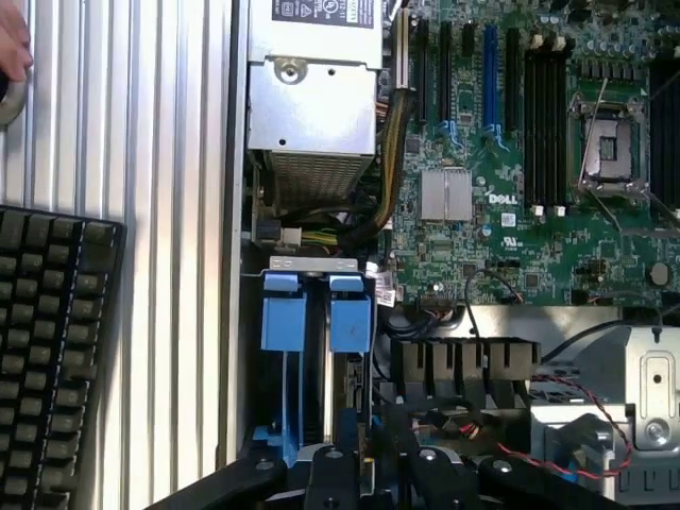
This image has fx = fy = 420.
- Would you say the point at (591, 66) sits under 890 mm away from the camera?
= Yes.
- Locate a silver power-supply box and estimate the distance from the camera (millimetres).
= (315, 118), 202 mm
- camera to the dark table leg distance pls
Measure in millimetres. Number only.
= Not in view.
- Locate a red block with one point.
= Can't see any red block.
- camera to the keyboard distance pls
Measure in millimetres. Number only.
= 306
